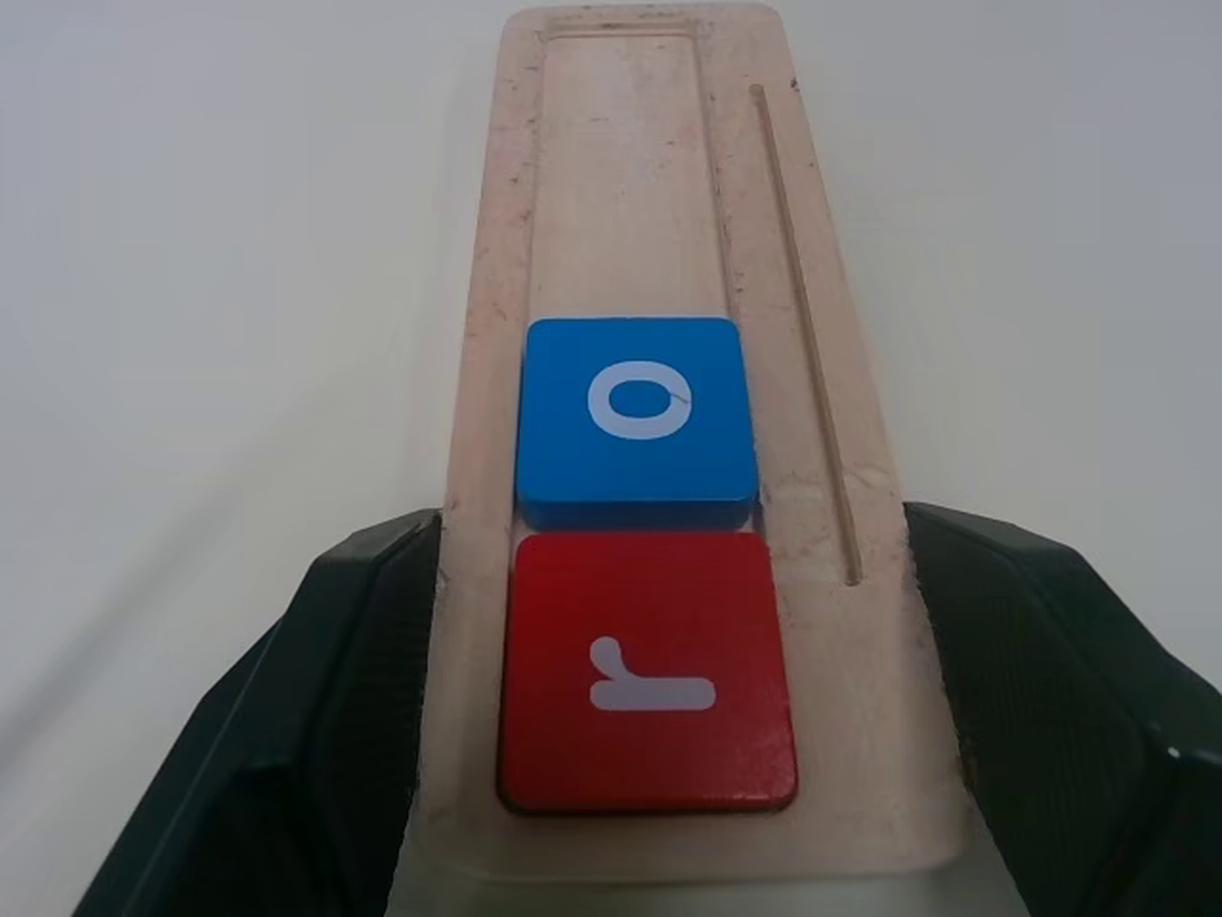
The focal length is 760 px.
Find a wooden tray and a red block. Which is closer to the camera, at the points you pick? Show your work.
Wooden tray: pixel (655, 186), depth ≈ 13.5 cm
Red block: pixel (646, 698), depth ≈ 8.3 cm
Comparison: 8.3 < 13.5
Answer: red block
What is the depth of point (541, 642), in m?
0.087
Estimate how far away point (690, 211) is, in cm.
13.1
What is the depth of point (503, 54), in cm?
15.9
